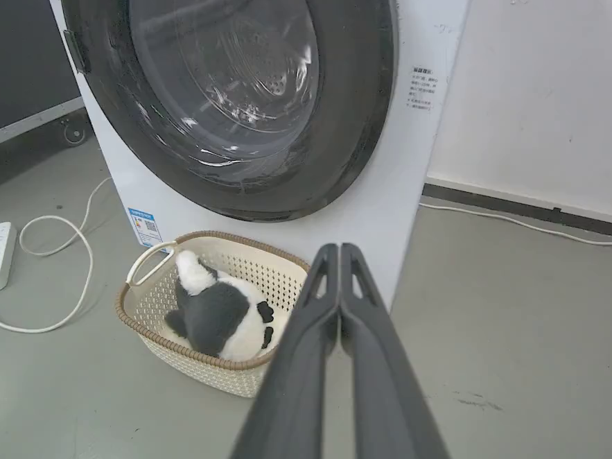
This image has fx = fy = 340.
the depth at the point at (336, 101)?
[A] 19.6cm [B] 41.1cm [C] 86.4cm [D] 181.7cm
B

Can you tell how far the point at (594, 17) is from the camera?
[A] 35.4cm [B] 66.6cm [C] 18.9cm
B

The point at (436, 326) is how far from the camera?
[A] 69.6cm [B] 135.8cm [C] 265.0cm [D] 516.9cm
A

